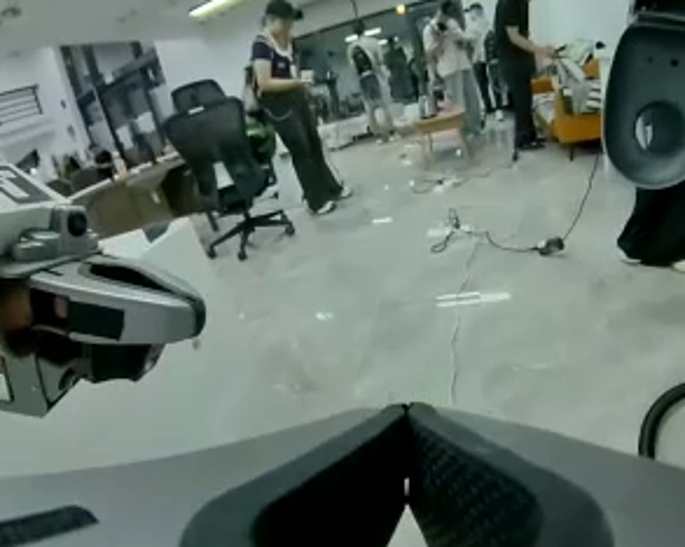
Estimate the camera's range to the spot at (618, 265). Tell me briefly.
Maybe 3.6 feet.
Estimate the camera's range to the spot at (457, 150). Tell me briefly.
Maybe 10.8 feet.
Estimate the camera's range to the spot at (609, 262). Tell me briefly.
Maybe 3.7 feet.
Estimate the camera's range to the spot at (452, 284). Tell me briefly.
Maybe 4.5 feet.
